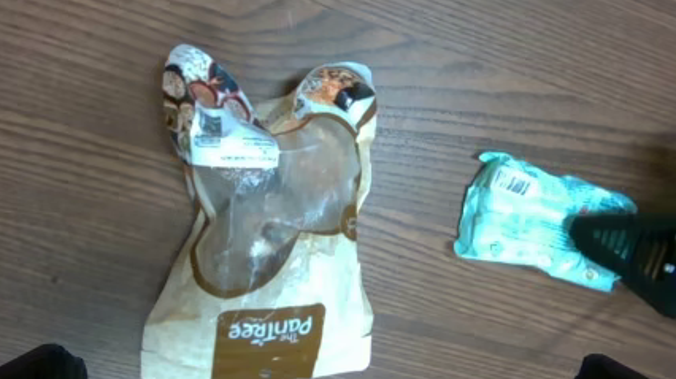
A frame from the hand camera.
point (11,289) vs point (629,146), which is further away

point (629,146)

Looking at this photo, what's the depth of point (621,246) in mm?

327mm

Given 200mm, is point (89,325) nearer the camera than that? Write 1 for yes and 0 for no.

0

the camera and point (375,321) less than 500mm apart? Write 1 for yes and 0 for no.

1

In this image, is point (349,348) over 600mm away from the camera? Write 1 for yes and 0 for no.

0

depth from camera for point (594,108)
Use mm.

392mm

